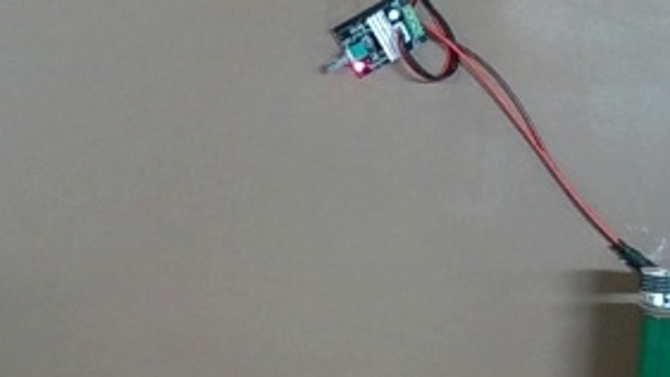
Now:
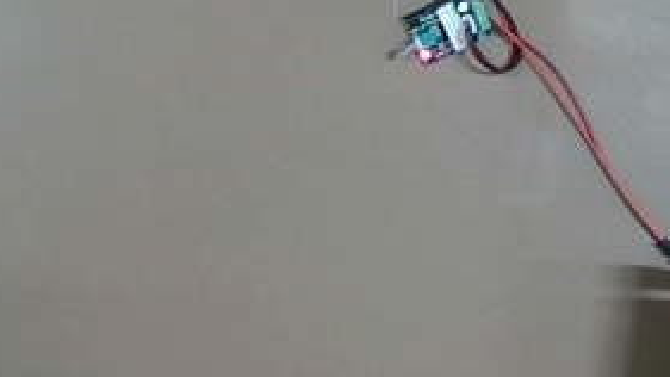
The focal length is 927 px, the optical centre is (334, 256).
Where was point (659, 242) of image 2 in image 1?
[614, 244]
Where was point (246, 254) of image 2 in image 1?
[187, 284]
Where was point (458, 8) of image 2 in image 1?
[389, 16]
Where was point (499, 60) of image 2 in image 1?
[436, 68]
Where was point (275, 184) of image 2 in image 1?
[212, 210]
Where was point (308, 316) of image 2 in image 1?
[256, 344]
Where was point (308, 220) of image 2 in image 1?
[249, 245]
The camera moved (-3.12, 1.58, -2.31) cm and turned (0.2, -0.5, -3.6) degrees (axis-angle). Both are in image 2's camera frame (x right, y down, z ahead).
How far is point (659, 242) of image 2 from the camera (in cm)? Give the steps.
Same point in image 1: (614, 244)
Lens distortion: small
With the camera's turn undone = (614, 244) rotated by (-0.2, 0.5, 3.6) degrees = (623, 265)
Disparity in x = 623 - 659 = -36 px
Pixels from centre = 623 - 334 = 289 px
Depth = (focal length * move right - pixels from centre * move ahead) / disparity = (927 * (-3.12) - 289 * (-2.31)) / (-36) = (-2892.24 - (-667.59)) / (-36) = -2224.65 / (-36) = 61.8 cm
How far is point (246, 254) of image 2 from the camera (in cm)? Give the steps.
Same point in image 1: (187, 284)
Lens distortion: small
With the camera's turn undone = (187, 284) rotated by (-0.2, 0.5, 3.6) degrees = (194, 278)
Disparity in x = 194 - 246 = -52 px
Pixels from centre = 194 - 334 = -140 px
Depth = (focal length * move right - pixels from centre * move ahead) / disparity = (927 * (-3.12) - (-140) * (-2.31)) / (-52) = (-2892.24 - 323.4) / (-52) = -3215.64 / (-52) = 61.8 cm
